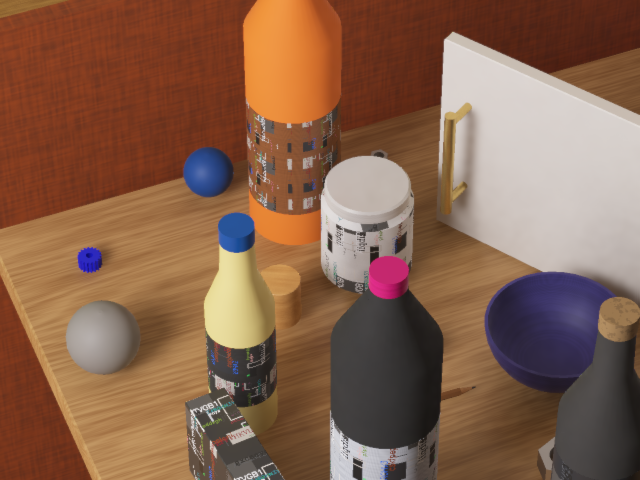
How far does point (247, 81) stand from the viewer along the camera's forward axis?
207.8 cm

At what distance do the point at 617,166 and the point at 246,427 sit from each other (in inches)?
15.89

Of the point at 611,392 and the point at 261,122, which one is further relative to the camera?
the point at 261,122

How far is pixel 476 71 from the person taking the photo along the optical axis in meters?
2.05

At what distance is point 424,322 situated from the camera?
5.756 feet

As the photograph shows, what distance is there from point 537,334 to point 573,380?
0.348ft

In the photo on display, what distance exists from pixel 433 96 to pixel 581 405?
786 millimetres

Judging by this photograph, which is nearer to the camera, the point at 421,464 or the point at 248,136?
the point at 421,464

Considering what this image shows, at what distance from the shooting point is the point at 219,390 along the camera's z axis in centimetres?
193.2

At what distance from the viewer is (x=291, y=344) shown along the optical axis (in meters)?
2.09

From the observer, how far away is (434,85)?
8.132 feet

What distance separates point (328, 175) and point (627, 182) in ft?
0.91

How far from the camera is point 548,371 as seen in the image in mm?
2063

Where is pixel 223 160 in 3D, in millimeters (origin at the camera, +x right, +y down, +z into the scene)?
(-93, -76, 2206)

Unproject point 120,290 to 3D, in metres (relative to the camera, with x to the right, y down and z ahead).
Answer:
(-0.186, 0.047, 2.143)

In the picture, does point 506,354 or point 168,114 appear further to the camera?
point 168,114

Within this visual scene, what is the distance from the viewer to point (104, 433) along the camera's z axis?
2018 millimetres
